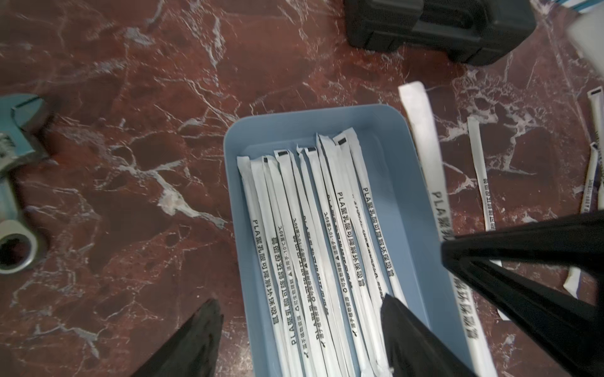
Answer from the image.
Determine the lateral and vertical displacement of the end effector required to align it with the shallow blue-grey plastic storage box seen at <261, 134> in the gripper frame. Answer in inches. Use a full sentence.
The alignment correction needed for the shallow blue-grey plastic storage box seen at <261, 134> in gripper coordinates is 1.6in left and 1.4in up.
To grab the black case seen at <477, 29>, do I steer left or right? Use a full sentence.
For alignment with the black case seen at <477, 29>, the direction of travel is right.
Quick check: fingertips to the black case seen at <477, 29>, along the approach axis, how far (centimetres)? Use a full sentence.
Along where the gripper points, the separation between its tips and the black case seen at <477, 29> is 26.1cm.
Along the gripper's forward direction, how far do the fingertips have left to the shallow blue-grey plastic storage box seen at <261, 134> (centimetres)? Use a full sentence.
Along the gripper's pointing direction, the shallow blue-grey plastic storage box seen at <261, 134> lies ahead of the fingertips by 15.2cm.
